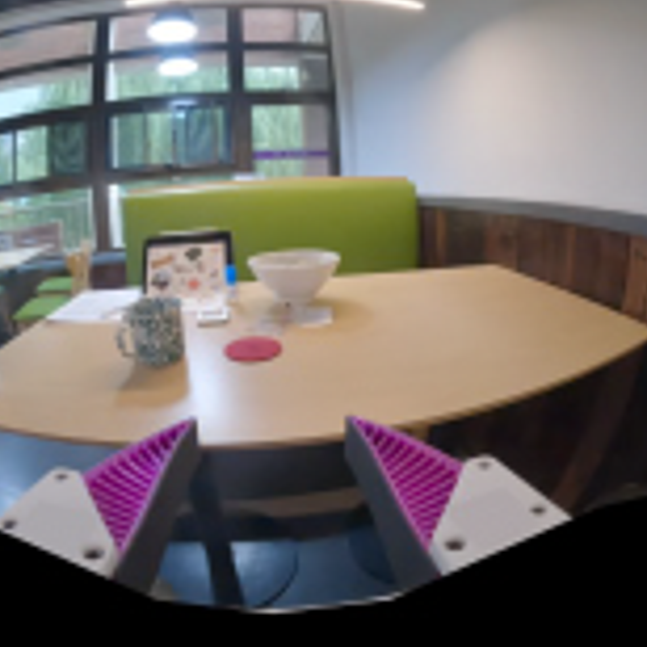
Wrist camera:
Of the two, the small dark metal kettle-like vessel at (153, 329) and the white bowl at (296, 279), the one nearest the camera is the small dark metal kettle-like vessel.
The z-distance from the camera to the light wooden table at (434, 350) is 55.1cm.
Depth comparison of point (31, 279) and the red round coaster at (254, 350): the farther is point (31, 279).
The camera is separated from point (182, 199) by 134.2cm.
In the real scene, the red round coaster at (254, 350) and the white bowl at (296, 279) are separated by 21.5cm, point to point.
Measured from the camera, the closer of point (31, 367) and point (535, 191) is point (31, 367).
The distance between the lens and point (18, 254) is 192.0cm.
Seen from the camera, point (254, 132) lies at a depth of 298.1cm.
